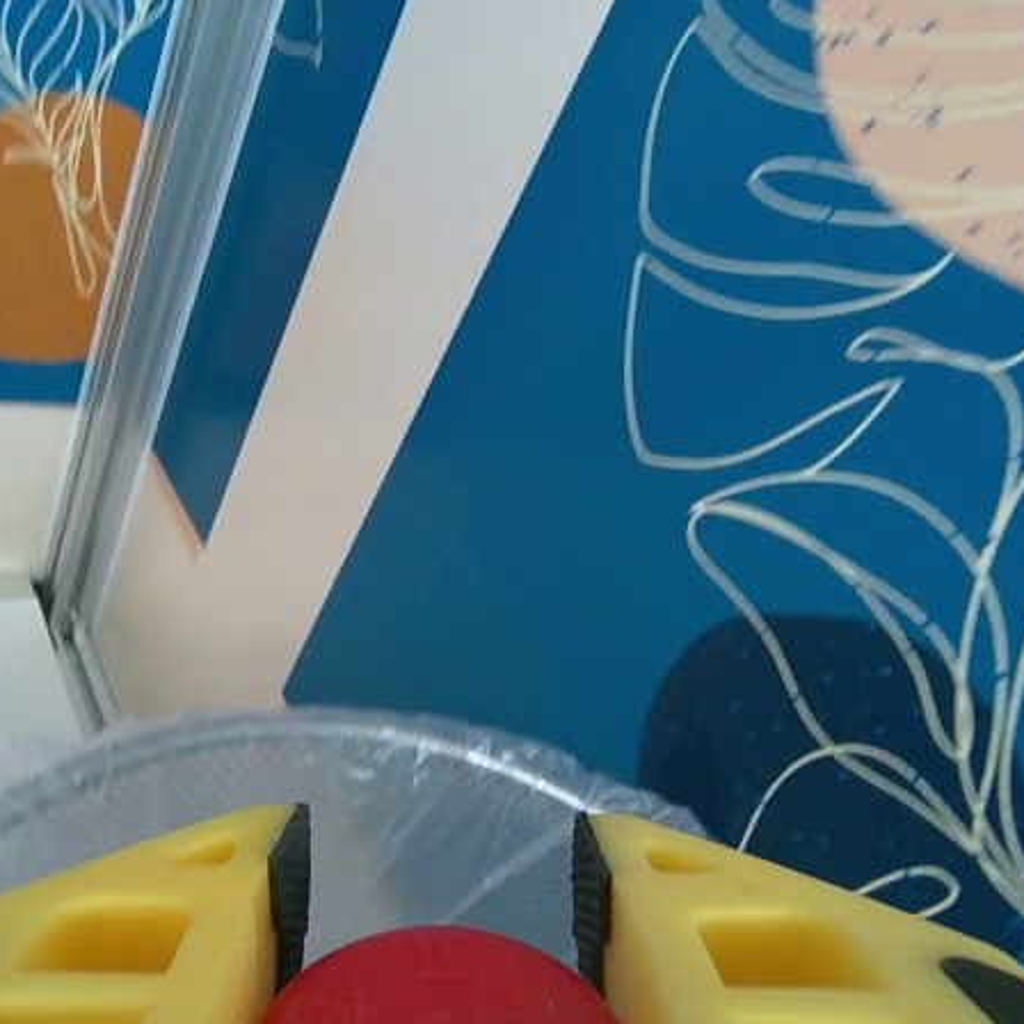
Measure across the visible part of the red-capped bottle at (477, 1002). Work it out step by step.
True size ≈ 2.5 cm
Edge pixels: (275, 1002), (602, 1002)
Size in the image = 602 − 275 = 327 px
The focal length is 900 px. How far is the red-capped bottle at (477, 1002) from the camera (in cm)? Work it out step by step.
Depth = focal length × true size ÷ size in the image = 900 × 2.5 ÷ 327 = 6.9 cm
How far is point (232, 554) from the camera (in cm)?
49.1
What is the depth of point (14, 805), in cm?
18.5
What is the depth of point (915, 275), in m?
0.21
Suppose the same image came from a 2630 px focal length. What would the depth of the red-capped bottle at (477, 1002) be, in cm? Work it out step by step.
Depth = focal length × true size ÷ size in the image = 2630 × 2.5 ÷ 327 = 20.1 cm
